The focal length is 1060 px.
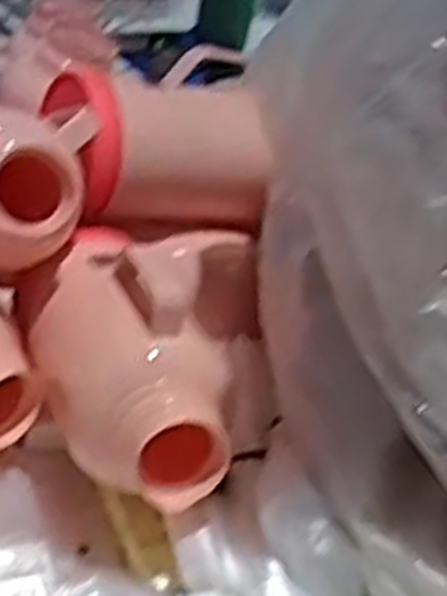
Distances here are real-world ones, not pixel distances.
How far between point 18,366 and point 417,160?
0.37 m

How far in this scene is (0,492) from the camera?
79.8cm

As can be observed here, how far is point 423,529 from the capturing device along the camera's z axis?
2.379ft

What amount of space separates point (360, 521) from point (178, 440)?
13.1 centimetres

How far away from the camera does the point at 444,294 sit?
607 millimetres

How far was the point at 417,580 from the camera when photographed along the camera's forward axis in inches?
25.86

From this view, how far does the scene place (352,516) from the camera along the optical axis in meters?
0.69

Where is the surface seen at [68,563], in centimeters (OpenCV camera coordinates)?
(-11.5, 19.8, 78.6)

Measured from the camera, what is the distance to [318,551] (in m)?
0.71

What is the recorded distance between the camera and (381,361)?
0.64 meters

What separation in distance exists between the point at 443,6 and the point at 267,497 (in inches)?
13.73

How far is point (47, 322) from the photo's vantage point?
2.727 ft

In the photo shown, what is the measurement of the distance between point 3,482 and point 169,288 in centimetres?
20.7

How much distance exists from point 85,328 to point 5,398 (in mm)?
82

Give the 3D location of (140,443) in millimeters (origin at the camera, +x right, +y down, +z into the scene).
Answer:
(-56, 97, 710)

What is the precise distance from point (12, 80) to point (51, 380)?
0.38m

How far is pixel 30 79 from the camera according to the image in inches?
40.68

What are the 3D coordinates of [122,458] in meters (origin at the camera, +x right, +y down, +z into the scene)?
(-0.069, 0.109, 0.720)
